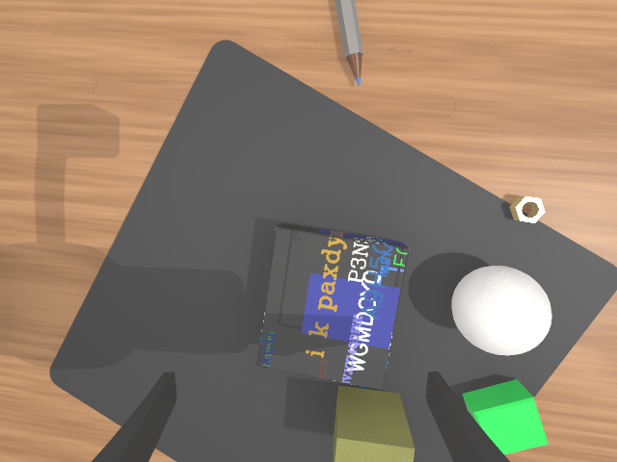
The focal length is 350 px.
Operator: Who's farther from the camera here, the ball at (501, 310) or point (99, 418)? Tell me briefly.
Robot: Of the ball at (501, 310) and point (99, 418), the more remote from the camera is point (99, 418).
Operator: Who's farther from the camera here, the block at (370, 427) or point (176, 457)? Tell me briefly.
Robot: Of the block at (370, 427) and point (176, 457), the more remote from the camera is point (176, 457).
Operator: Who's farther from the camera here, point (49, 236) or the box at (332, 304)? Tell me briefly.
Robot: Of point (49, 236) and the box at (332, 304), the more remote from the camera is point (49, 236).
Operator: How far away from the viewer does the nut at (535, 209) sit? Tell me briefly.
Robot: The depth of the nut at (535, 209) is 18.0 centimeters.
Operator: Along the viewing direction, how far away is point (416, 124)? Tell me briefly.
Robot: From the lens, point (416, 124) is about 18.7 centimeters away.
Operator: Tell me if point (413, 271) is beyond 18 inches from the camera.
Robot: no
